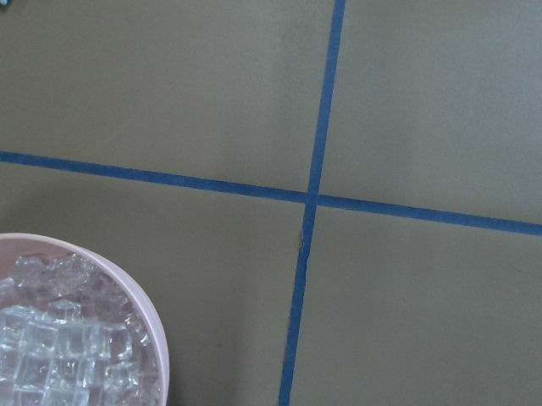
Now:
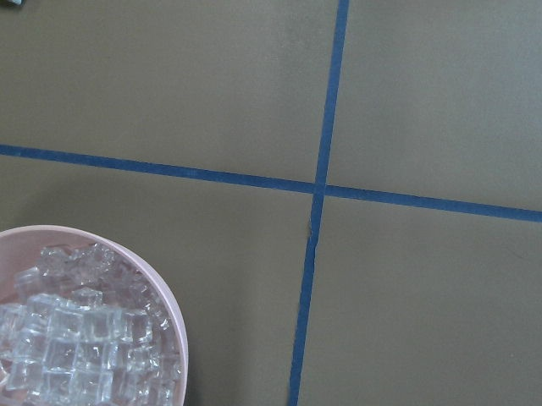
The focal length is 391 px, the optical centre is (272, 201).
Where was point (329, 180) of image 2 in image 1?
[321, 189]
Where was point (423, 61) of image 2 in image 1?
[420, 68]
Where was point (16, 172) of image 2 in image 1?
out of view
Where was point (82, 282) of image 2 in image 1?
[60, 294]
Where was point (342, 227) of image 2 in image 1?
[335, 239]
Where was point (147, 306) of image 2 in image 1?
[127, 320]
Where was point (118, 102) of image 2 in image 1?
[105, 106]
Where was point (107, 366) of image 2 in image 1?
[83, 384]
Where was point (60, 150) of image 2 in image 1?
[42, 155]
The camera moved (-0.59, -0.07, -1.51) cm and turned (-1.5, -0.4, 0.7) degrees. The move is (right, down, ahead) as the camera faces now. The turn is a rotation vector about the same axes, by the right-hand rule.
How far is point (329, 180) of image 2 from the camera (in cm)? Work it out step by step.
In image 1: (321, 189)
Lens distortion: small
Without the rotation = (321, 189) rotated by (1.5, 0.4, -0.7) degrees = (324, 178)
Parallax in x = 324 - 329 = -5 px, too small to triangulate
Estimated depth: about 36.7 cm
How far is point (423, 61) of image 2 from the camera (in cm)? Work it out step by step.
In image 1: (420, 68)
Lens distortion: small
Without the rotation = (420, 68) rotated by (1.5, 0.4, -0.7) degrees = (423, 54)
Parallax in y = 54 - 61 = -7 px, too small to triangulate
Estimated depth: about 36.9 cm
